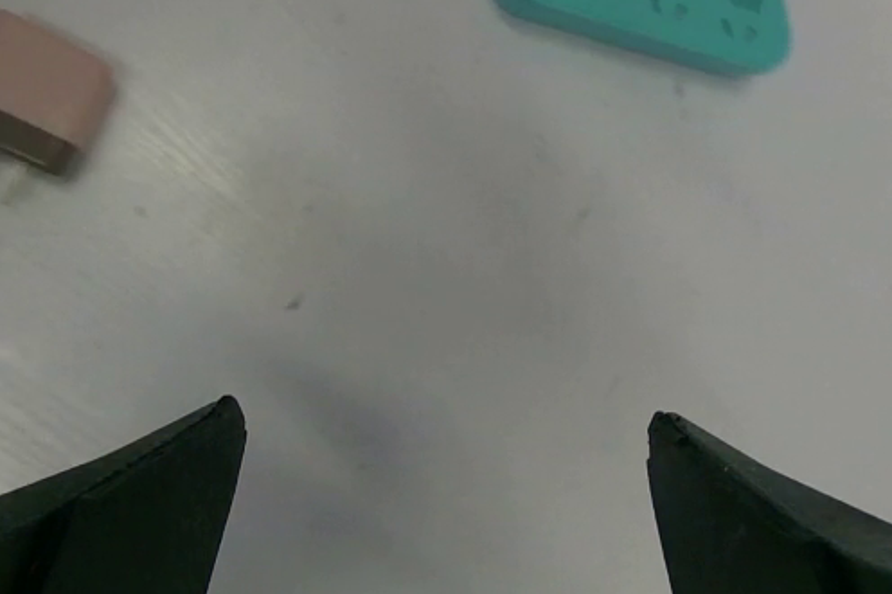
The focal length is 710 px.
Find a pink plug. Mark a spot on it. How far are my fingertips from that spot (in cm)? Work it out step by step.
Where the fingertips would meet: pixel (444, 423), depth ~ 14.9 cm
Pink plug: pixel (27, 98), depth ~ 23.6 cm
Ahead = object depth - fingertip depth = 23.6 - 14.9 = 8.7 cm
Right of the fingertips ~ -14.5 cm
Down from the fingertips ~ -10.0 cm
Straight-line distance = sqrt(ahead**2 + right**2 + down**2) = sqrt(8.7**2 + (-14.5)**2 + (-10.0)**2) = 19.6 cm
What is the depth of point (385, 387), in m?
0.32
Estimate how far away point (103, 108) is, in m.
0.27
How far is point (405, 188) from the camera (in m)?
0.31
